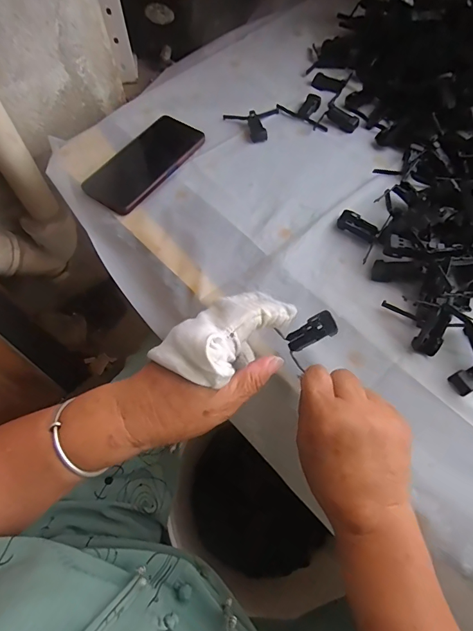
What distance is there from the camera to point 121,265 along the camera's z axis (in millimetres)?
435

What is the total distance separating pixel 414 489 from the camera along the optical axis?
31.0 centimetres

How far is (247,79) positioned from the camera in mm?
566

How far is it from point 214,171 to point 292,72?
232 millimetres

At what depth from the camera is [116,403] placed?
0.849 ft

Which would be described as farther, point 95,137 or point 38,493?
point 95,137

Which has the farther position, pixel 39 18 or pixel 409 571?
pixel 39 18

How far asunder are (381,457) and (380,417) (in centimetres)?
2.6

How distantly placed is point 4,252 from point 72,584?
1.794ft

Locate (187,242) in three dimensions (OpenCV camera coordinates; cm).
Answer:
(-5.6, -8.4, 43.0)

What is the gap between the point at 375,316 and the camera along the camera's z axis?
1.273 feet

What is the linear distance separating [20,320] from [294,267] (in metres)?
0.573

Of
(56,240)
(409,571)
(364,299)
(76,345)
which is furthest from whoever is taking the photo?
(76,345)

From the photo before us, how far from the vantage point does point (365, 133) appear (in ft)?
1.678

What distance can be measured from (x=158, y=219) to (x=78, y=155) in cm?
15.2

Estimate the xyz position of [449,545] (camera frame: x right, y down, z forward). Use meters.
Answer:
(0.160, 0.173, 0.286)

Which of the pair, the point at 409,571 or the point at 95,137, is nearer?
the point at 409,571

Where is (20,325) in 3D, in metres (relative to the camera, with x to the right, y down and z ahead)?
(-0.419, 0.019, 0.726)

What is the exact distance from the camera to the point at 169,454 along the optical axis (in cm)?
46.7

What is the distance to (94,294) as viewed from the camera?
886mm

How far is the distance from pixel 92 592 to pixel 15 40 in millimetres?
599

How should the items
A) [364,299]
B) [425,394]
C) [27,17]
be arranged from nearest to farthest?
[425,394], [364,299], [27,17]

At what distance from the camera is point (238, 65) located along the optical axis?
0.587 metres
